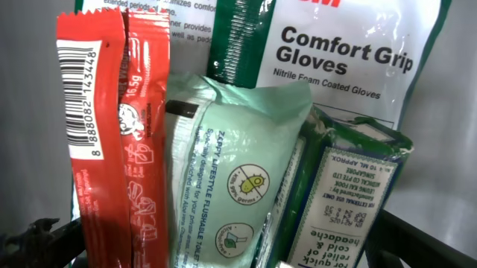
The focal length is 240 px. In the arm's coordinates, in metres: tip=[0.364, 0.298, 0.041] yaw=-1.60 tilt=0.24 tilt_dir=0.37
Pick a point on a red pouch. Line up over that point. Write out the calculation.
Red pouch: pixel (105, 185)
Spot straight below the gripper: (236, 220)
Error right in the picture ≈ -0.036 m
Error up in the picture ≈ 0.024 m
Picture right, in the arm's axes = (cos(yaw), sin(yaw)) = (cos(-1.60), sin(-1.60)) = (-0.029, -1.000)
Picture up, in the arm's axes = (-sin(yaw), cos(yaw)) = (1.000, -0.029)
Move = error right × picture right + error up × picture up = -0.036 × (-0.029, -1.000) + 0.024 × (1.000, -0.029) = (0.025, 0.035) m
Goal = tip + move = (0.364, 0.298) + (0.025, 0.035) = (0.389, 0.333) m
Distance to move = √(0.025² + 0.035²) = 0.043 m
Lined up already (within 0.02 m)? 0.043 ≥ 0.02, so no
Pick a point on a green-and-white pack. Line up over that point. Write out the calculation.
Green-and-white pack: pixel (272, 39)
Spot straight below the gripper: (236, 220)
Error right in the picture ≈ 0.011 m
Error up in the picture ≈ 0.068 m
Picture right, in the arm's axes = (cos(yaw), sin(yaw)) = (cos(-1.60), sin(-1.60)) = (-0.029, -1.000)
Picture up, in the arm's axes = (-sin(yaw), cos(yaw)) = (1.000, -0.029)
Move = error right × picture right + error up × picture up = 0.011 × (-0.029, -1.000) + 0.068 × (1.000, -0.029) = (0.068, -0.013) m
Goal = tip + move = (0.364, 0.298) + (0.068, -0.013) = (0.432, 0.285) m
Distance to move = √(0.068² + (-0.013)²) = 0.069 m
Lined up already (within 0.02 m)? 0.069 ≥ 0.02, so no
